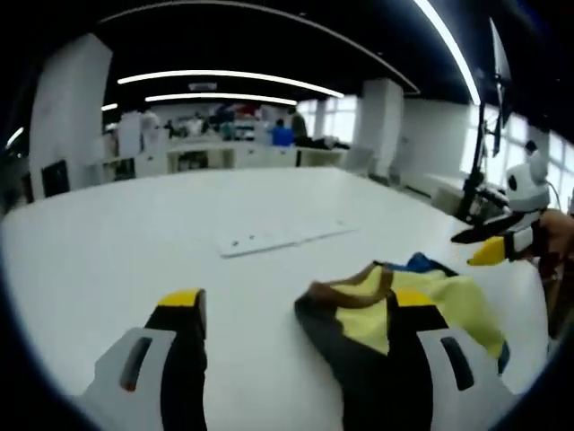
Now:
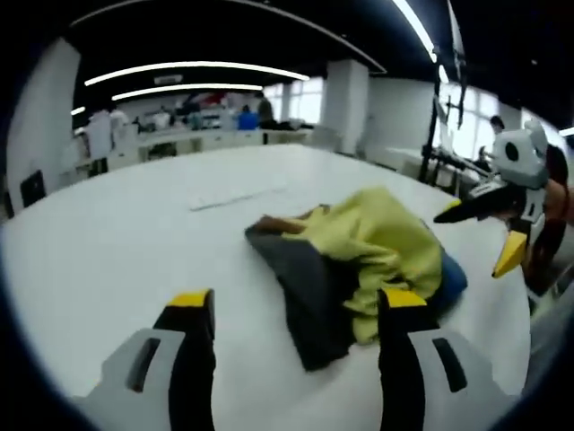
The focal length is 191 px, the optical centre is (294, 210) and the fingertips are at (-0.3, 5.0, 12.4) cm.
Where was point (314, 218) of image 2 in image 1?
[370, 285]
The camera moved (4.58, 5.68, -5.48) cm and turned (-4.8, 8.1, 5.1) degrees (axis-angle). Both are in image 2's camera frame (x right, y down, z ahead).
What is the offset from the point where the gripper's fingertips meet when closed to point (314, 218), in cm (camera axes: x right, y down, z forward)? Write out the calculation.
Same point in image 1: (370, 285)
Lens distortion: too large to triangulate
Estimated depth ≈ 29.3 cm
Right of the camera = (x - centre x) · depth / focal length = (314 - 294) · 29.3 / 191 = 3.1 cm
Down from the camera = (y - centre y) · depth / focal length = (218 - 210) · 29.3 / 191 = 1.2 cm
From the fingertips = (right, down, depth) - fingertips = (3.1, 1.2, 29.3) - (-0.3, 5.0, 12.4) = (3.4, -3.8, 16.9) cm
Between the fingers? no
